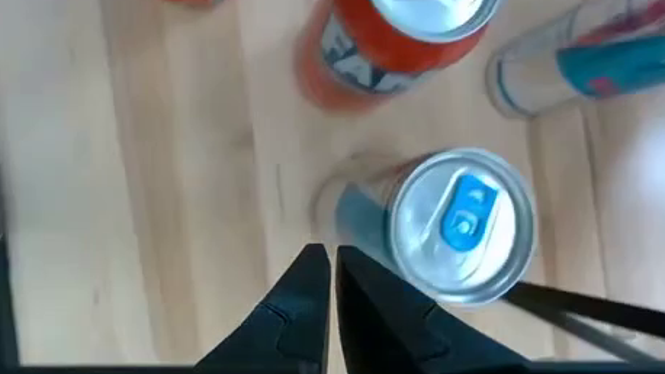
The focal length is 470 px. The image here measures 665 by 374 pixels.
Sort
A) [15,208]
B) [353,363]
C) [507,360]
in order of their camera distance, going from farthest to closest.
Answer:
[15,208] → [353,363] → [507,360]

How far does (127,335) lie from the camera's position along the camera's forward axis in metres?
0.252

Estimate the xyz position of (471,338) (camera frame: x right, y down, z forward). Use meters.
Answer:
(0.019, 0.021, 0.066)

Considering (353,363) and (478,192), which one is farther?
(478,192)

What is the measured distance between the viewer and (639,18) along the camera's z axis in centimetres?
20.2

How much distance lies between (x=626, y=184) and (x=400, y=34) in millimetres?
246

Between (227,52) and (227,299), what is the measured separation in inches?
5.64

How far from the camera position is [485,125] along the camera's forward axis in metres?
0.310

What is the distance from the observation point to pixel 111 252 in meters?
0.252

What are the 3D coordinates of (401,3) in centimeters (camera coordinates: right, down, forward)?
(2.4, -6.5, 16.8)

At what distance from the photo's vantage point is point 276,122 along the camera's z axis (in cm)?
27.7

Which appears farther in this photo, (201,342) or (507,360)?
(201,342)

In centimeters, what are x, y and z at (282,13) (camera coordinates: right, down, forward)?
(-3.0, -10.4, 28.0)

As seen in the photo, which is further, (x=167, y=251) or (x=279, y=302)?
(x=167, y=251)

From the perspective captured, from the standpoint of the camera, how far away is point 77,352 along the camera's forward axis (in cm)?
24.5

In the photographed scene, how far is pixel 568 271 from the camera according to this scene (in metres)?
0.320

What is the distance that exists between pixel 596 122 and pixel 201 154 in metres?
0.262

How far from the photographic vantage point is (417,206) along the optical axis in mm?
155

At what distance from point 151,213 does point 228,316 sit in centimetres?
7.3

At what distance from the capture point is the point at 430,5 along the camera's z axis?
17.0 centimetres

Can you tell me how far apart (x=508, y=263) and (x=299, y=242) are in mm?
139

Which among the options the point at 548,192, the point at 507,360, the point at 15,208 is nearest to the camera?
the point at 507,360

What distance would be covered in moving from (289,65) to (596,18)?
0.515 feet
